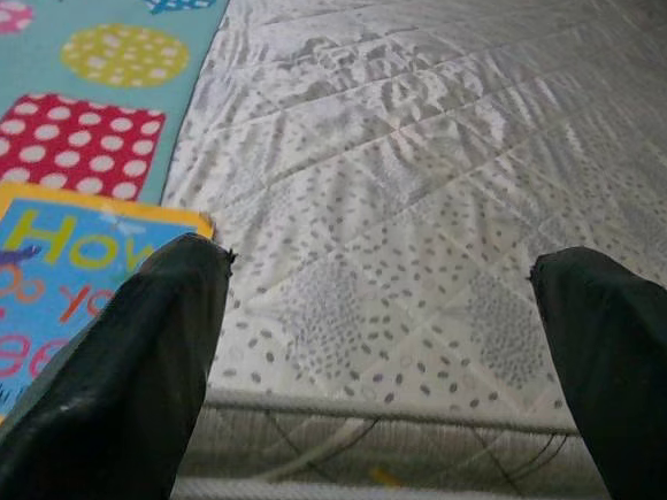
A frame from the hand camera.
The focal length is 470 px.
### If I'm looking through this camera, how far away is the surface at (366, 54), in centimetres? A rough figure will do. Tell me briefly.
Roughly 66 cm from the viewpoint.

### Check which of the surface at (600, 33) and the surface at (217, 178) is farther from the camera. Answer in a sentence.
The surface at (600, 33), it's more distant.

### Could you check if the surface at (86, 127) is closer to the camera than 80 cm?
yes

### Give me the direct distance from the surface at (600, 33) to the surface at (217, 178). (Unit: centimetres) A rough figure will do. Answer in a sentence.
My estimate is 96 cm.

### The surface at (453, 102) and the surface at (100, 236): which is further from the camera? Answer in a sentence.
The surface at (453, 102), it's more distant.

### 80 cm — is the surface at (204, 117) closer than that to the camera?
yes

